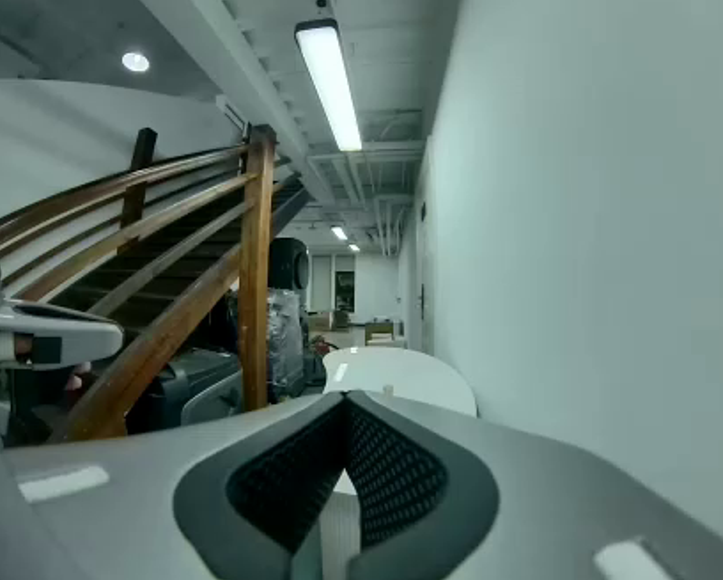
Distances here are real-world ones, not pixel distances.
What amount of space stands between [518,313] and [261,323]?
1541 millimetres

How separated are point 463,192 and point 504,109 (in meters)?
0.45

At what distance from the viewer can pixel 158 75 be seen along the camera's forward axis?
1.77m

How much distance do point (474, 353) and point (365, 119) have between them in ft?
6.32

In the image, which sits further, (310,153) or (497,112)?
(310,153)

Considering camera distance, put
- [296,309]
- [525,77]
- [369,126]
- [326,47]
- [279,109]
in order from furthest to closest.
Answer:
[296,309] → [369,126] → [279,109] → [326,47] → [525,77]

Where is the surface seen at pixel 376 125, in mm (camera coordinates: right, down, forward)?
(134, -1365, 2018)

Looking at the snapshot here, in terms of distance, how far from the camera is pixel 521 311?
0.57 meters

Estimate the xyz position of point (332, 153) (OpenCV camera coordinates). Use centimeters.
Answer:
(-24.8, -117.5, 215.8)

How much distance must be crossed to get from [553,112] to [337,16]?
1346 mm

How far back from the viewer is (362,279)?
4.89m

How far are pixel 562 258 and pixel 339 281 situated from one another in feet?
14.95

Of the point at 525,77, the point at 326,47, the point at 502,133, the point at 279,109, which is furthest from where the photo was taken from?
the point at 279,109

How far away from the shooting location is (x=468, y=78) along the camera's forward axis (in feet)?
2.46

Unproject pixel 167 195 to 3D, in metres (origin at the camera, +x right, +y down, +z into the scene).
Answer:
(-1.957, -0.921, 2.271)

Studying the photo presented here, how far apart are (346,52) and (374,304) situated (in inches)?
157.04

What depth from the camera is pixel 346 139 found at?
1.75m

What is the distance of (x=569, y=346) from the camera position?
38.9 centimetres

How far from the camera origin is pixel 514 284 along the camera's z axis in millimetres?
605

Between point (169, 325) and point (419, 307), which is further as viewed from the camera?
point (419, 307)

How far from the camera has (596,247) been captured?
32.0 cm

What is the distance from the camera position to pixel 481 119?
2.346 ft

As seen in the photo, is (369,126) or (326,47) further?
(369,126)
